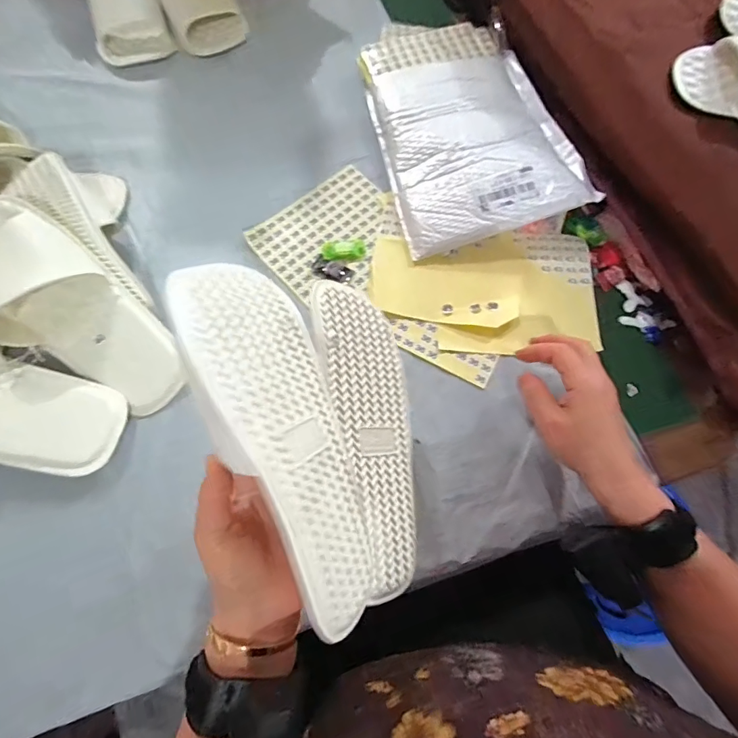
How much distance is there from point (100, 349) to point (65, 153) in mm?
297

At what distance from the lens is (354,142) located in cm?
57.1

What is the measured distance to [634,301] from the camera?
49.0 centimetres

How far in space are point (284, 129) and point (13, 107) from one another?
1.201ft

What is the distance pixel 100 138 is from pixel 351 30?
0.387 metres

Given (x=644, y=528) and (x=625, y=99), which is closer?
(x=644, y=528)

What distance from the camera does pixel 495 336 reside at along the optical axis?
1.573 feet

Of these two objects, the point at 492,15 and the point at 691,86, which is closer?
the point at 691,86

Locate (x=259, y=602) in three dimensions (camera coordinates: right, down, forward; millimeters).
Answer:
(-71, 152, 288)

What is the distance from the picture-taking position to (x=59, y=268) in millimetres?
434

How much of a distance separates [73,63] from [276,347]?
2.096ft

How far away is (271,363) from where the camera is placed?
10.57 inches

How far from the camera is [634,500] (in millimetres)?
342

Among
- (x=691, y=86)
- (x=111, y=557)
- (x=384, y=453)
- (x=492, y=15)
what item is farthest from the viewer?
(x=492, y=15)

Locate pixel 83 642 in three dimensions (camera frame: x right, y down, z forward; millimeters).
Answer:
(-246, 235, 381)

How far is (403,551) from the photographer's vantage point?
33.4cm

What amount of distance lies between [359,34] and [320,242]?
365 millimetres

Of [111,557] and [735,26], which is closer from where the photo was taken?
[111,557]

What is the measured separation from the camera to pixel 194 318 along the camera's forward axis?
0.777ft

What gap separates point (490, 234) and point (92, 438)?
1.516 ft

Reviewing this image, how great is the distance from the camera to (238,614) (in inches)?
11.08

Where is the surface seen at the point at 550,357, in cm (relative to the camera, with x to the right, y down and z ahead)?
(16.1, -1.0, 39.3)

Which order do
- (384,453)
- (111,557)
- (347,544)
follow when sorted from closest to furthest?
(347,544) < (384,453) < (111,557)
